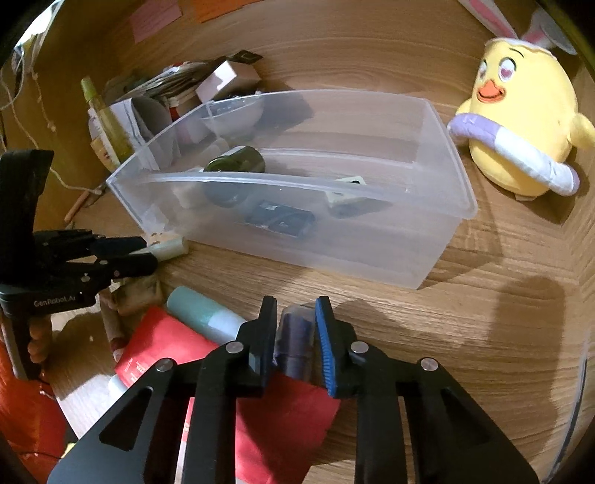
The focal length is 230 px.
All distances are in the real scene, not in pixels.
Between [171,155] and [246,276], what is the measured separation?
0.532 feet

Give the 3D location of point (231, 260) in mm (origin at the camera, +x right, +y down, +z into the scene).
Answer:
(-47, 10, 172)

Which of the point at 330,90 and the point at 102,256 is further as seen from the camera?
the point at 330,90

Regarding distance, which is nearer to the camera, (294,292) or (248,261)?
(294,292)

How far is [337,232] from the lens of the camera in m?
0.113

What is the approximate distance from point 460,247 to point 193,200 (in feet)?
0.636

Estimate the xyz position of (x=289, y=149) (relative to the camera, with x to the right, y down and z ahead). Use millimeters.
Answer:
(-4, -117, 257)

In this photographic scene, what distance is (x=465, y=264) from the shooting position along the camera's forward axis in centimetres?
13.3

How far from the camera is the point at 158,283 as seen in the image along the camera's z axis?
0.513ft

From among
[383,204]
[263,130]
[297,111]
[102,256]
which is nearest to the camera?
[383,204]

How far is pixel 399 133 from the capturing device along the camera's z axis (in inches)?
7.62

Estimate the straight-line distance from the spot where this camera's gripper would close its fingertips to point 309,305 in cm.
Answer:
1.3

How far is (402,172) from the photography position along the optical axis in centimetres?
20.6

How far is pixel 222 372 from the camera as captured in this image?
0.062 meters

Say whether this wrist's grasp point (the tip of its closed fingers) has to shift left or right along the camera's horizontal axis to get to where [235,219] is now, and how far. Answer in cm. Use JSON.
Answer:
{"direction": "left", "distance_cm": 3.6}

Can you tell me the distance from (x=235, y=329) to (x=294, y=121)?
0.214 metres

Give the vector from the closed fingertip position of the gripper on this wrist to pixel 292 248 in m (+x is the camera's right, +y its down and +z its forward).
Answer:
(-0.002, -0.035, 0.013)

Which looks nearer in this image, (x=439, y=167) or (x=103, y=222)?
(x=439, y=167)

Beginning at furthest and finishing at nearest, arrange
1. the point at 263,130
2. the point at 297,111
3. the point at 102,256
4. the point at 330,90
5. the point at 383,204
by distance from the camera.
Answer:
1. the point at 263,130
2. the point at 297,111
3. the point at 330,90
4. the point at 102,256
5. the point at 383,204

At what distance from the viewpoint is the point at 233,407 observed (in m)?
0.053

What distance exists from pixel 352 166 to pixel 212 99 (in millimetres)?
228

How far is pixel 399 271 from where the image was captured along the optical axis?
12.1 centimetres

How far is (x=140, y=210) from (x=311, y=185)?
17.2 cm

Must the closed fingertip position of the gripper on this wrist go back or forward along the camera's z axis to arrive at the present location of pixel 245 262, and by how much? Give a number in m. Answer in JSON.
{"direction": "forward", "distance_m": 0.039}

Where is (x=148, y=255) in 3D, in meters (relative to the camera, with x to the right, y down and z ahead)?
(-0.118, 0.007, 0.161)

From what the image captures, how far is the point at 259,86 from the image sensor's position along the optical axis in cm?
29.8

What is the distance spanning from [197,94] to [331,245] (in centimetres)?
32.6
